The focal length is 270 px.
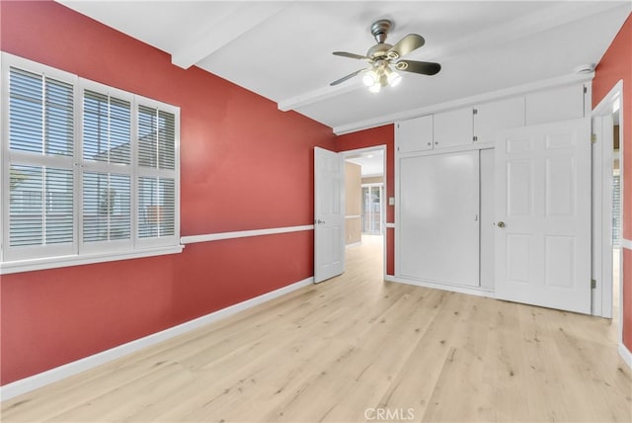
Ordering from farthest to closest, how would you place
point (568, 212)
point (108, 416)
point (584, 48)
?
point (568, 212), point (584, 48), point (108, 416)

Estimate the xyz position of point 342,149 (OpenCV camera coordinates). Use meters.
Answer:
(0.46, -1.08, 4.68)

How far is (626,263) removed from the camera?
6.75 feet

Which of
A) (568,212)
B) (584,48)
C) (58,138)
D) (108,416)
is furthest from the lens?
(568,212)

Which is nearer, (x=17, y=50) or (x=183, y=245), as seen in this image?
(x=17, y=50)

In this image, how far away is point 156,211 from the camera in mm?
2277

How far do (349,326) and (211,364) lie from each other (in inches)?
49.4

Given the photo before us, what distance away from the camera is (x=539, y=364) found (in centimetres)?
194

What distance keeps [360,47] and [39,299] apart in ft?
9.90

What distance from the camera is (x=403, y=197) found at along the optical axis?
406cm

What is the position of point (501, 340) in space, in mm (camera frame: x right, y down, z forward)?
(1596, 1111, 2301)

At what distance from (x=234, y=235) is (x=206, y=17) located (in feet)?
6.44

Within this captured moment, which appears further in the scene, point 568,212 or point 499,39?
point 568,212

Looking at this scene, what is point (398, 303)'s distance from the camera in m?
3.19

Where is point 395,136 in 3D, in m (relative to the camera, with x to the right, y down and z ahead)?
(1.22, -1.14, 4.10)

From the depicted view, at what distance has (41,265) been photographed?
1707 mm

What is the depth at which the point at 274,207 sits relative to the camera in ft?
11.5

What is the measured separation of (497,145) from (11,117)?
4358 mm

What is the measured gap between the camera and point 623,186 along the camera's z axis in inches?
82.2

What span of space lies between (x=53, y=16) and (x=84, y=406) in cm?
247

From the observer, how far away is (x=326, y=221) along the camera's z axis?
167 inches

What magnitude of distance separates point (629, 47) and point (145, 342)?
4.34 m

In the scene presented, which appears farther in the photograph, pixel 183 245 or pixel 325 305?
pixel 325 305
